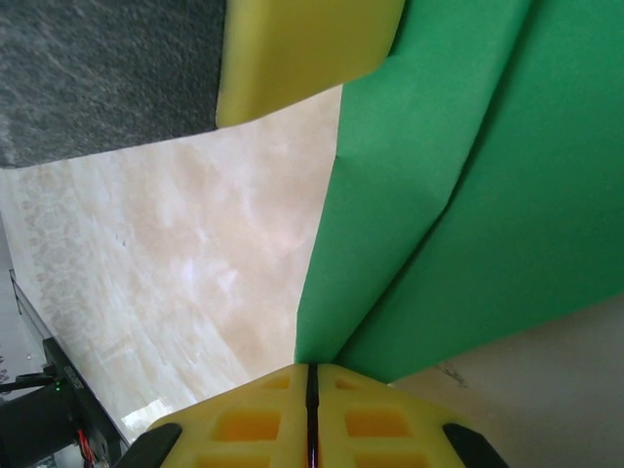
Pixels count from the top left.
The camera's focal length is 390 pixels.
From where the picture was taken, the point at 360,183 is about 3.2 inches away.
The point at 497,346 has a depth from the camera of 2.9 inches.
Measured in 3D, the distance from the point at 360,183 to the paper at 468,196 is 0.9 inches.
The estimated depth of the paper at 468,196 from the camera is 2.7 inches.
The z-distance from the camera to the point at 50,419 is 13.7 inches.
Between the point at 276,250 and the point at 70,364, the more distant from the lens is the point at 70,364.
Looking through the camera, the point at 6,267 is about 22.6 inches away.
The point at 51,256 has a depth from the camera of 13.8 inches.
